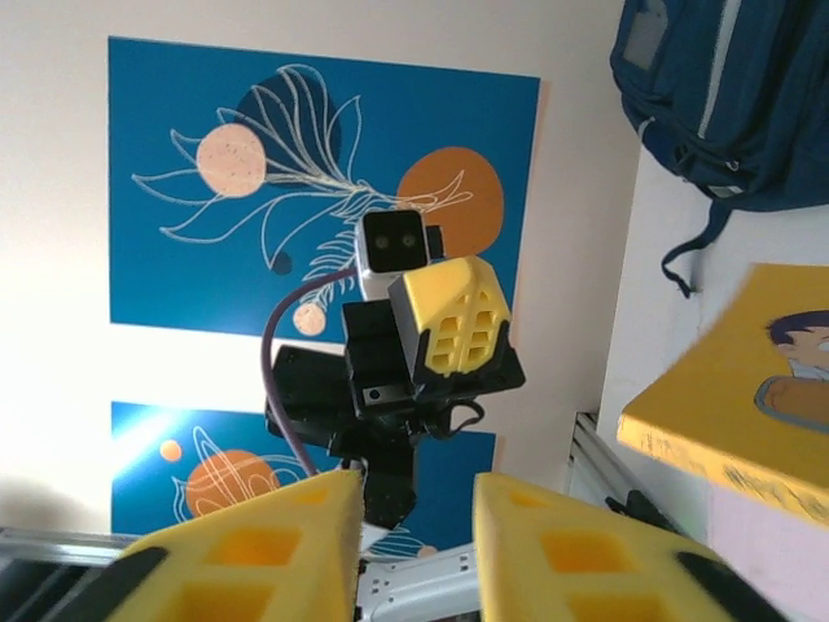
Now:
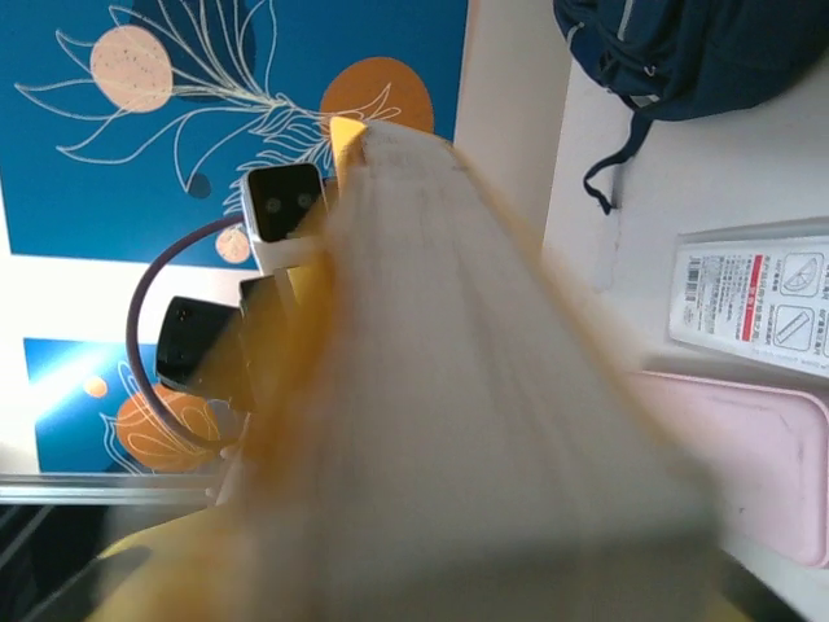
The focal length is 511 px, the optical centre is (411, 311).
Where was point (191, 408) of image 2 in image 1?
[258, 476]
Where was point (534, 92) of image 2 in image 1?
[601, 177]
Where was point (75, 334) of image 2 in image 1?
[158, 400]
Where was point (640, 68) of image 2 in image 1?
[721, 162]
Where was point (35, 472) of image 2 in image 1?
[107, 532]
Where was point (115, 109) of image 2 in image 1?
[214, 195]
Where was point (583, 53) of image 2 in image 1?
[656, 145]
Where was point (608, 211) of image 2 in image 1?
[688, 295]
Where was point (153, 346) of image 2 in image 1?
[228, 413]
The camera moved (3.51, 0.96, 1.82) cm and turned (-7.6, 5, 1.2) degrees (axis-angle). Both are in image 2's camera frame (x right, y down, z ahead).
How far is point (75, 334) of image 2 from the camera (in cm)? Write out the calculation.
Same point in image 1: (158, 400)
Lens distortion: small
Corrected for the turn = (158, 400) rotated by (7.6, -5, -1.2) degrees = (106, 340)
Parallax in x = 106 - 75 = 31 px
Pixels from centre = 106 - 411 = -305 px
Depth = (focal length · move right - pixels from centre · move ahead) / parallax = (511 · 3.51 - (-305) · 1.82) / 31 = (1793.61 - (-555.1)) / 31 = 2348.71 / 31 = 75.8 cm
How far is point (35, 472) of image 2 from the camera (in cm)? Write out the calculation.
Same point in image 1: (107, 532)
Lens distortion: small
Corrected for the turn = (107, 532) rotated by (7.6, -5, -1.2) degrees = (64, 472)
Parallax in x = 64 - 35 = 29 px
Pixels from centre = 64 - 411 = -347 px
Depth = (focal length · move right - pixels from centre · move ahead) / parallax = (511 · 3.51 - (-347) · 1.82) / 29 = (1793.61 - (-631.54)) / 29 = 2425.15 / 29 = 83.6 cm
